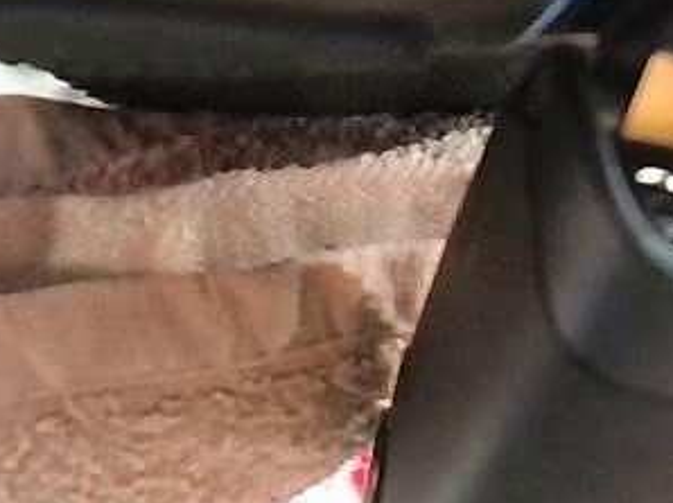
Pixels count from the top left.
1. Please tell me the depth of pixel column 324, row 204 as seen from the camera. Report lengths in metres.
0.091
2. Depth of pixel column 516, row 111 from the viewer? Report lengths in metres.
0.064
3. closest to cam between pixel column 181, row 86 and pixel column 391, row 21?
pixel column 391, row 21
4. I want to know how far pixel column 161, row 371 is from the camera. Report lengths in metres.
0.086
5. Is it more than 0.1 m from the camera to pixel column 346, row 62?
no
